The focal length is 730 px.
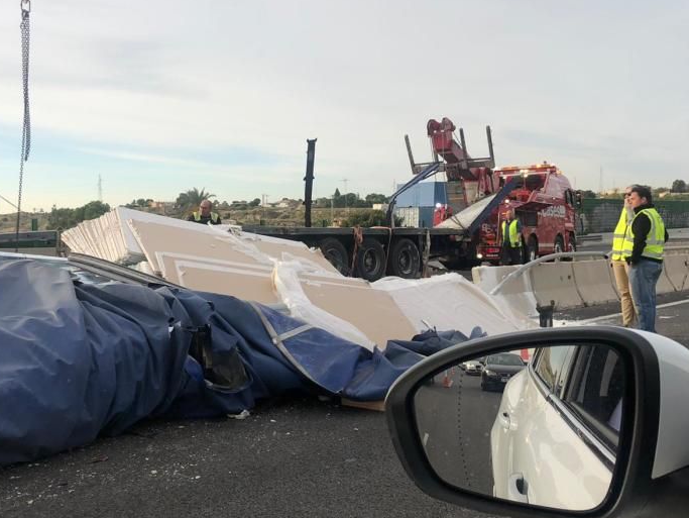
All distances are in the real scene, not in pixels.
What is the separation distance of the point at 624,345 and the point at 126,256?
22.0 ft

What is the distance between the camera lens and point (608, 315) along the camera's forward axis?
1095 centimetres

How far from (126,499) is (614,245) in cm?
693

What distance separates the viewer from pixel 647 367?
1.30 metres

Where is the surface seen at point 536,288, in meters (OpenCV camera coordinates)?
(3.02, 0.46, 11.65)

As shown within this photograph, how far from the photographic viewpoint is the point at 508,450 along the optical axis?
1805mm

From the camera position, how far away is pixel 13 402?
392cm

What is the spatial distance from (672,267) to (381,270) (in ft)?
19.4

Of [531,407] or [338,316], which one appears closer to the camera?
[531,407]

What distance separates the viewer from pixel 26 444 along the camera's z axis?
399cm

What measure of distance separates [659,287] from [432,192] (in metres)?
6.75

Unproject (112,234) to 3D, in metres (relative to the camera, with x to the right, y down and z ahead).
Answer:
(-2.68, -0.28, 8.28)

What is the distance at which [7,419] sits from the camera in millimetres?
3875

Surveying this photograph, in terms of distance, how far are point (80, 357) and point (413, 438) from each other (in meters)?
3.14

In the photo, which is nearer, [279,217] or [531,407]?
[531,407]

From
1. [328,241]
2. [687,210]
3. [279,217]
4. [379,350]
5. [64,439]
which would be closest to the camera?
[64,439]

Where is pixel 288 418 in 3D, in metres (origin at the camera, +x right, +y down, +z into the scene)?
(-0.41, 1.14, 5.19)

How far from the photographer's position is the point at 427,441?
1.75 meters

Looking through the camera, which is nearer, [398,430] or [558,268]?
[398,430]

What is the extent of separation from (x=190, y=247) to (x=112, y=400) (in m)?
3.31

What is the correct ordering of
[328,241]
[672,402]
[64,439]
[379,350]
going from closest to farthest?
[672,402], [64,439], [379,350], [328,241]

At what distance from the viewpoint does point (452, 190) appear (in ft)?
63.0

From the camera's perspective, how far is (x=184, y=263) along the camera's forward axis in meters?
7.08
